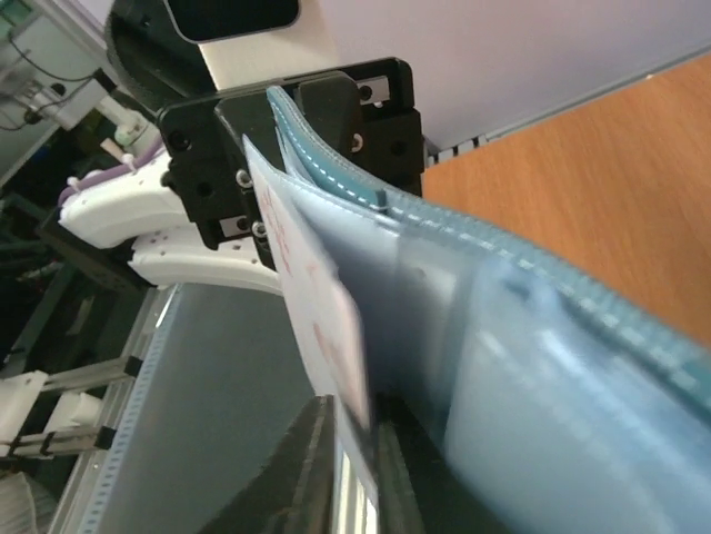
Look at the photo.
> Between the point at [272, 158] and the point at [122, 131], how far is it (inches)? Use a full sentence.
The straight-line distance between the point at [122, 131] and the point at [272, 158] is 50.5 in.
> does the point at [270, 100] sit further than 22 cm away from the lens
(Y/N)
N
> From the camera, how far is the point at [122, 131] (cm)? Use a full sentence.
In this image, the depth of the point at [122, 131] is roughly 120.2 cm.
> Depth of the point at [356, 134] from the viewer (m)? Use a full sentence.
From the viewpoint of this photo, the point at [356, 134] is 0.144 m away.
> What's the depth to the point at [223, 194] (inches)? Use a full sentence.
Seen from the camera, the point at [223, 194] lies at a depth of 6.9 in.
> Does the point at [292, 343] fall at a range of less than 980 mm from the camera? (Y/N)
Y
